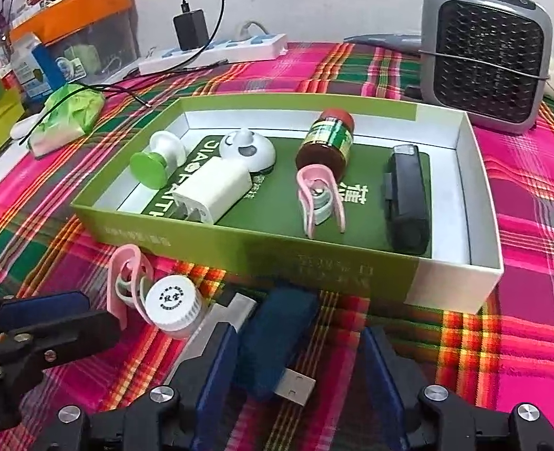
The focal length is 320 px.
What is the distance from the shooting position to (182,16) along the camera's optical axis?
0.428 metres

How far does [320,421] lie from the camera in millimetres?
110

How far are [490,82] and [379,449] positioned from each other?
10.61 inches

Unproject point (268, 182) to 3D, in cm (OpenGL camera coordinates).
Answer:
(-0.6, 2.9, -21.3)

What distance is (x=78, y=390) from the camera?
12.8cm

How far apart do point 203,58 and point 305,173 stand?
0.372 m

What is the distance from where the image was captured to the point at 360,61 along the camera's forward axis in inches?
15.36

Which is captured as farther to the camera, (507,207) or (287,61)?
(287,61)

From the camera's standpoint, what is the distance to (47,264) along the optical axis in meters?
0.196

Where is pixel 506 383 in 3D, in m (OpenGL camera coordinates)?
(0.099, -0.067, -0.102)

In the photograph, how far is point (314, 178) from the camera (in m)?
0.188

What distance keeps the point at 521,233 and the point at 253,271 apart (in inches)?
6.35

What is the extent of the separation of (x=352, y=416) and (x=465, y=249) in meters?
0.107

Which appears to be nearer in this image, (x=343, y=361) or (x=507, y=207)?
(x=343, y=361)

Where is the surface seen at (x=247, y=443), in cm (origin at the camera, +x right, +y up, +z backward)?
(-1.3, -8.5, -10.7)

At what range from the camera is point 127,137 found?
12.06 inches

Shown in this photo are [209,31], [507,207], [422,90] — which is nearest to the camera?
[507,207]

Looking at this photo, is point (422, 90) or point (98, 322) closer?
point (98, 322)

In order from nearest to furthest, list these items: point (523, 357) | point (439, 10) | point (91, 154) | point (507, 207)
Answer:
point (523, 357), point (507, 207), point (439, 10), point (91, 154)

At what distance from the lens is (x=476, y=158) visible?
0.161 metres

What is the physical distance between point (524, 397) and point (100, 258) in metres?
0.250

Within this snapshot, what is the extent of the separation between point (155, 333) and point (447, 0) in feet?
0.999

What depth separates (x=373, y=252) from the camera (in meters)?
0.121
